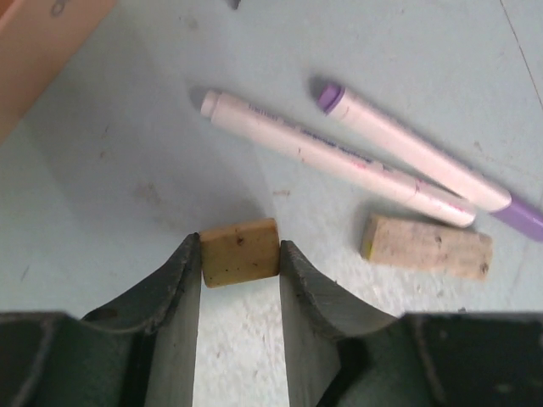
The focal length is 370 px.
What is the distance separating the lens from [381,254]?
0.156 metres

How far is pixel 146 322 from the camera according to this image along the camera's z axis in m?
0.069

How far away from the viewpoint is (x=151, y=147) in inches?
5.80

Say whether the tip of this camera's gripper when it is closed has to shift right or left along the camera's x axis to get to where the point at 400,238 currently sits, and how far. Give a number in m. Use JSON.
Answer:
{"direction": "right", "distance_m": 0.065}

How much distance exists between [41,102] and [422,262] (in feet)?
0.556

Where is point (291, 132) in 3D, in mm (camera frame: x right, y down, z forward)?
(8, -28, 145)

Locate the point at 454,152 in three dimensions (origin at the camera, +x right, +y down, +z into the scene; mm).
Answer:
(80, -22, 164)

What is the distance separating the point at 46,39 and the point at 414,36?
0.460 feet

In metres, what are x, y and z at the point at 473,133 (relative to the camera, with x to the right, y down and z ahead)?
(0.088, -0.031, 0.164)

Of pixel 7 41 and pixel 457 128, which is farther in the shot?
pixel 457 128

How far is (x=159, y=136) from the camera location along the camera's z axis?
0.482ft

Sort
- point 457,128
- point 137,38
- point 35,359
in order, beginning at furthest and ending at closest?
point 457,128 → point 137,38 → point 35,359

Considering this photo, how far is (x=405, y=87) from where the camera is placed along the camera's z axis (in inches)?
6.18

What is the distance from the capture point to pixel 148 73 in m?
0.143

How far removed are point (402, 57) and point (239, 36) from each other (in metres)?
0.068

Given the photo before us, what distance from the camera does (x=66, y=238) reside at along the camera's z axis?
0.148 meters

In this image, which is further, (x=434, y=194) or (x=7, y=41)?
(x=434, y=194)

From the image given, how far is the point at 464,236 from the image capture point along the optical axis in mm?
160

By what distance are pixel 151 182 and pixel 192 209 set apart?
20mm

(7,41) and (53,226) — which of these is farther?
(53,226)

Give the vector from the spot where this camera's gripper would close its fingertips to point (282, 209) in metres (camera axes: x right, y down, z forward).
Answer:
(0.015, -0.016, 0.009)

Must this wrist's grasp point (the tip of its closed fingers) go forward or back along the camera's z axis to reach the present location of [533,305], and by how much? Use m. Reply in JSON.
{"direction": "forward", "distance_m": 0.033}

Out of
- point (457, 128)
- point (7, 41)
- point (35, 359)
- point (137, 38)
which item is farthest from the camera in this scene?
point (457, 128)

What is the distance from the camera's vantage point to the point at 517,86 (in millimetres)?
163

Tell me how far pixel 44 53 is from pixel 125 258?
0.084 metres

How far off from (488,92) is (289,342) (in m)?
0.135

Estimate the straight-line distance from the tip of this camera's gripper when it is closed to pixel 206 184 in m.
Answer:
0.031
